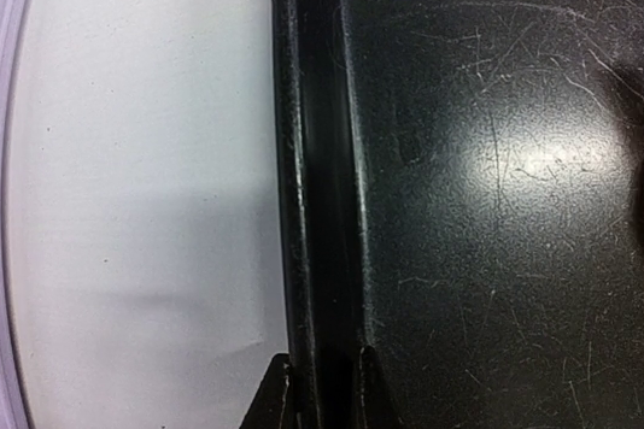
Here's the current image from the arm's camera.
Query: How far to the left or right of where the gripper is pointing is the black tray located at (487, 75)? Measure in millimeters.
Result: right: 45
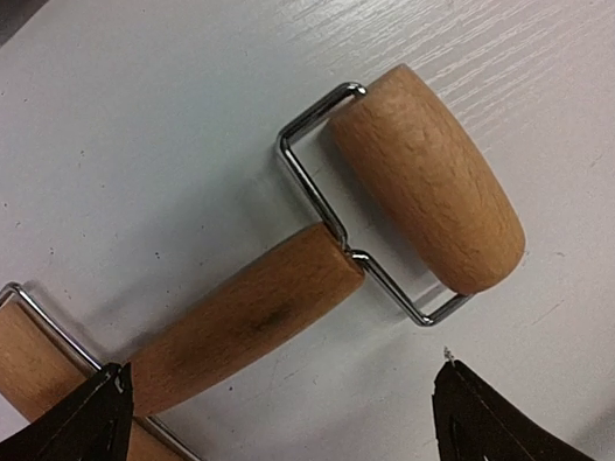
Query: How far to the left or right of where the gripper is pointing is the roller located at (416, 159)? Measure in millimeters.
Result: right: 31
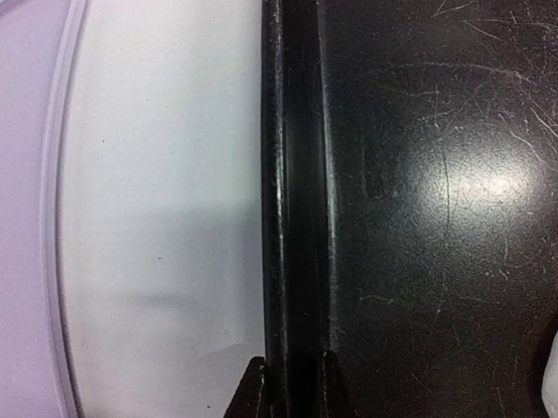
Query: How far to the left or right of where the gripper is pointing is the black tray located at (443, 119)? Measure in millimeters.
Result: right: 49
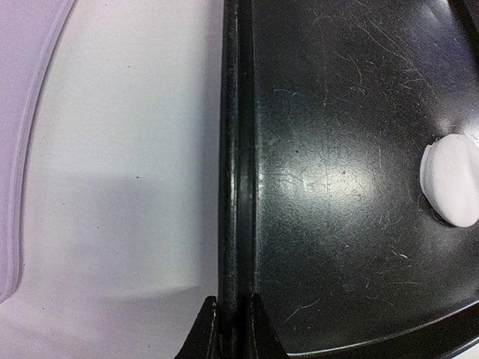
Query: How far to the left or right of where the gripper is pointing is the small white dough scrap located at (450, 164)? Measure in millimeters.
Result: right: 125
